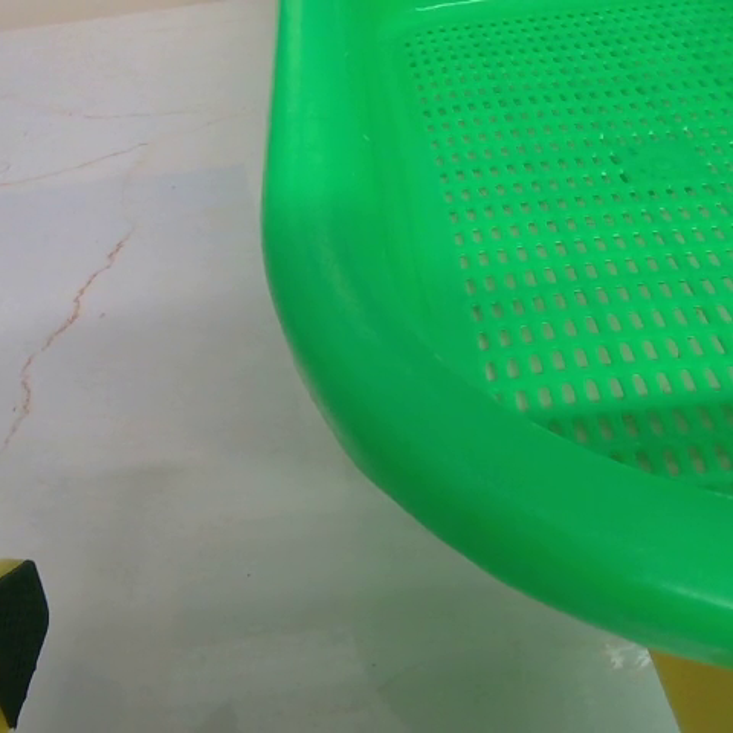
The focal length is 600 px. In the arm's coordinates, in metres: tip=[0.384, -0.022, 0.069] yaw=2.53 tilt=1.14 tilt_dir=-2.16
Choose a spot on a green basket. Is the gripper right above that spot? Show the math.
Green basket: pixel (541, 209)
Where the gripper would land: (358, 672)
Gap right in the image: about 0.071 m
Gap up in the image: about 0.145 m
Image right, in the arm's axes = (cos(yaw), sin(yaw)) = (cos(2.53), sin(2.53)) = (-0.819, 0.574)
Image up, in the arm's axes = (-sin(yaw), cos(yaw)) = (-0.574, -0.819)
Move = gap right * image right + gap up * image up = 0.071 * (-0.819, 0.574) + 0.145 * (-0.574, -0.819) = (-0.141, -0.078) m
Target = tip + move = (0.384, -0.022) + (-0.141, -0.078) = (0.243, -0.100) m
Distance to move = sqrt((-0.141)^2 + (-0.078)^2) = 0.161 m
Lined up (within 0.02 m)? 0.161 >= 0.02, so no
